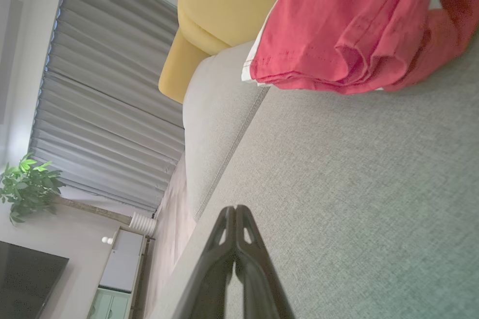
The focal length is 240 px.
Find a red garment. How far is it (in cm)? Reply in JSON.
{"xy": [345, 46], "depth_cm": 13.3}
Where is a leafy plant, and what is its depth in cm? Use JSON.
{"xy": [30, 184], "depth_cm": 298.8}
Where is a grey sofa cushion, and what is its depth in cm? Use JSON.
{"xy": [222, 110], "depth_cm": 66.6}
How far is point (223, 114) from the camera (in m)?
0.657
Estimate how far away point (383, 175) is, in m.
0.149
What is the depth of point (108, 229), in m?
3.387
